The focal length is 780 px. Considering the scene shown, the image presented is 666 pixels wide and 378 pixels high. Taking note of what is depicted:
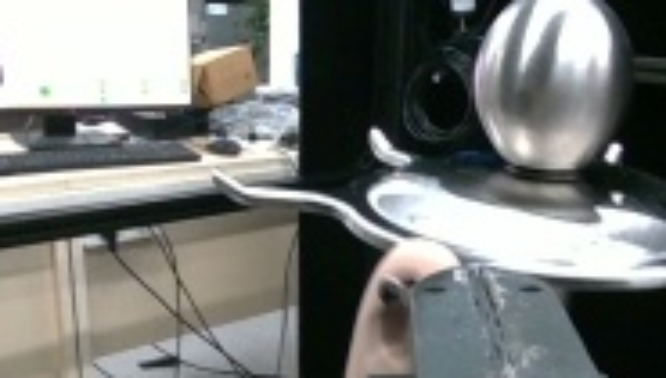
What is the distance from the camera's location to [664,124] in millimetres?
1163

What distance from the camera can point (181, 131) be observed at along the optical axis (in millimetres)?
2047

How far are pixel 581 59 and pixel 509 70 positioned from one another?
0.014m

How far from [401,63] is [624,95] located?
4.159ft

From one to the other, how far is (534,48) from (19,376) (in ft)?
5.446

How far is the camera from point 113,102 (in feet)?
6.336

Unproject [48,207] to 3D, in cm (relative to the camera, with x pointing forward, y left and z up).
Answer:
(114.4, 39.4, -2.9)

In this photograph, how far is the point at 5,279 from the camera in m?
1.556

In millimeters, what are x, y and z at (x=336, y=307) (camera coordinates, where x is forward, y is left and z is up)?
(1502, -10, -230)

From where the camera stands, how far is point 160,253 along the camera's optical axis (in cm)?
173.1

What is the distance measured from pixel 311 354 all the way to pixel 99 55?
34.22 inches

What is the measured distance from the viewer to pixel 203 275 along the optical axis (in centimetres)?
180.9

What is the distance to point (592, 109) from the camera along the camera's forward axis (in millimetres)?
149

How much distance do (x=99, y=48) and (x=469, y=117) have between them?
954 mm

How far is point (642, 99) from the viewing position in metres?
1.187

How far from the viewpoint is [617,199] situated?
140 millimetres

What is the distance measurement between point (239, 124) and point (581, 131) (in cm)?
191.8

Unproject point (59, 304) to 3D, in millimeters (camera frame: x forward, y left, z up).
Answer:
(1632, 550, -238)
